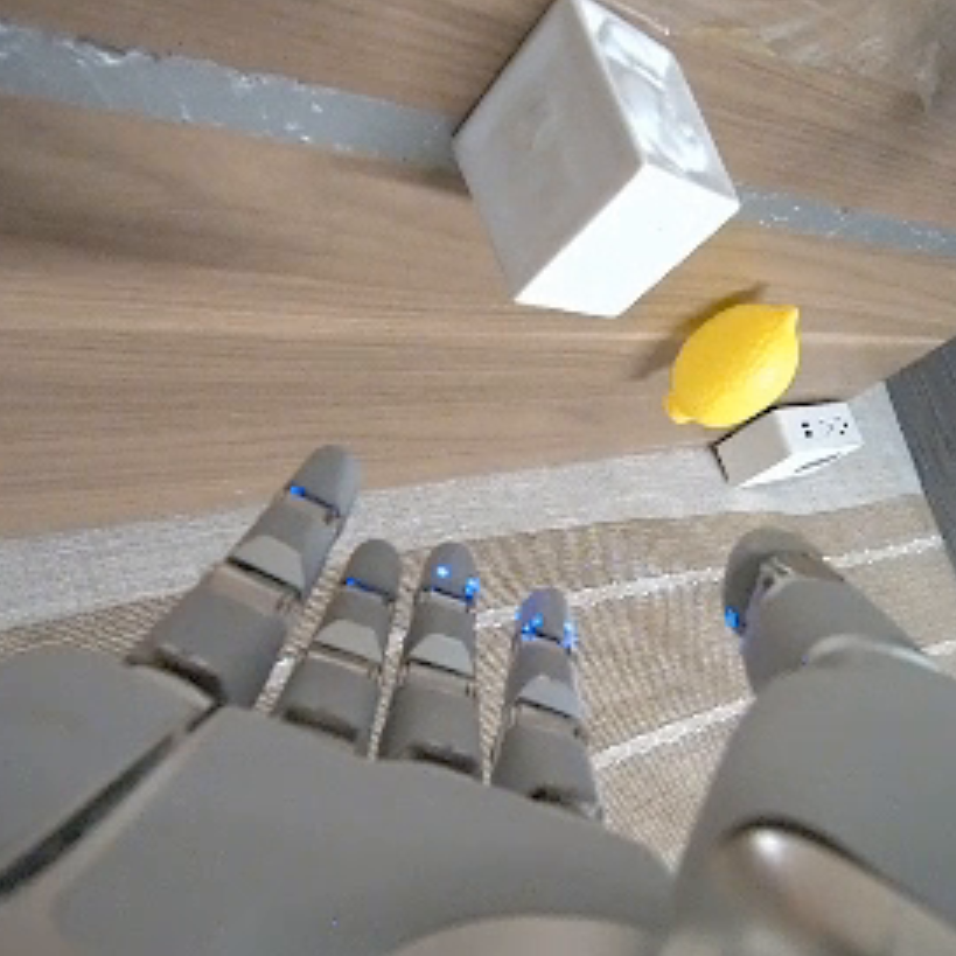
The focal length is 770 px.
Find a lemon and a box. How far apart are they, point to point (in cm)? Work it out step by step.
Lemon: pixel (737, 362), depth ≈ 43.2 cm
Box: pixel (593, 155), depth ≈ 20.6 cm
Offset across the image ≈ 11.0 cm
Depth offset = 43.2 - 20.6 = 22.6 cm
Distance = sqrt(offset across the image^2 + depth offset^2) = sqrt(11.0^2 + 22.6^2) = 25.1 cm
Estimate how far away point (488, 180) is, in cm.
23.1
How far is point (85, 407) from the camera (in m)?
0.294
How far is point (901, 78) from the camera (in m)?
0.307
